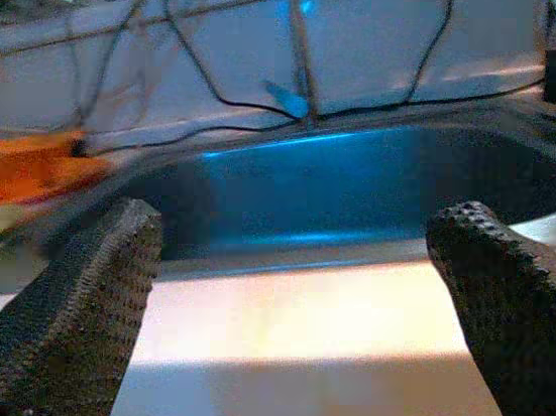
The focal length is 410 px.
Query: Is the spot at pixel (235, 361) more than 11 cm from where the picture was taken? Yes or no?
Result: yes
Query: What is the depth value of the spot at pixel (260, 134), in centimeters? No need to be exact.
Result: 64 cm from the camera.
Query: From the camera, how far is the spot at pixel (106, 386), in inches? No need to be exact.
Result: I'd estimate 3 in.
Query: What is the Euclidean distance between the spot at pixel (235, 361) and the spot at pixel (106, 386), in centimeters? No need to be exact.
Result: ~10 cm
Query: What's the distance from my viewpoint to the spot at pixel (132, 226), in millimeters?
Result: Estimated at 86 mm.
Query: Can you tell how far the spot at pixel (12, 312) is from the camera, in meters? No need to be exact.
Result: About 0.06 m from the camera.
